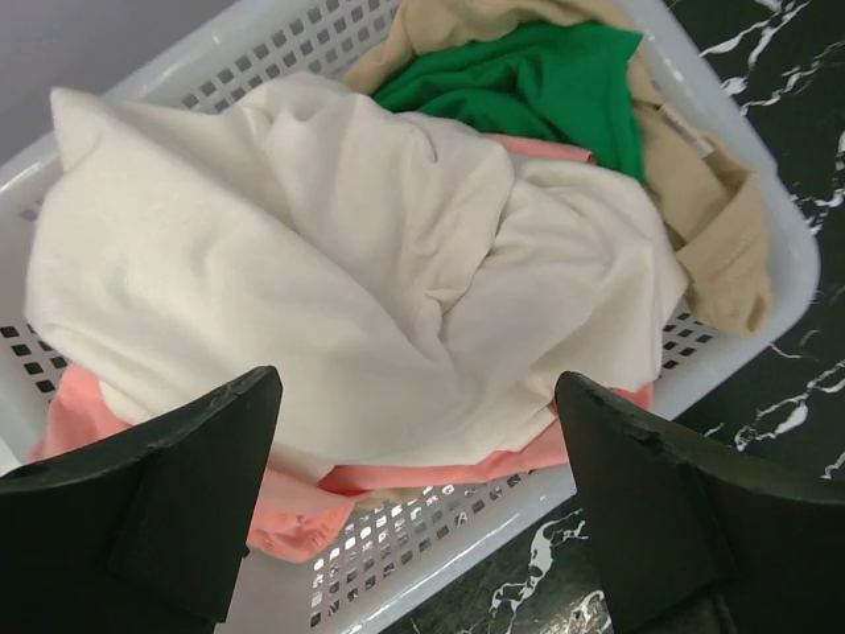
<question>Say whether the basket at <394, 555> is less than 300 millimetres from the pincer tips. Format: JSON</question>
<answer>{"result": true}</answer>
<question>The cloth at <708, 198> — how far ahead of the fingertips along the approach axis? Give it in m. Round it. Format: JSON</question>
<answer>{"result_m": 0.10}</answer>
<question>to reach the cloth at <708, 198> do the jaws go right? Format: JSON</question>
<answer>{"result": true}</answer>
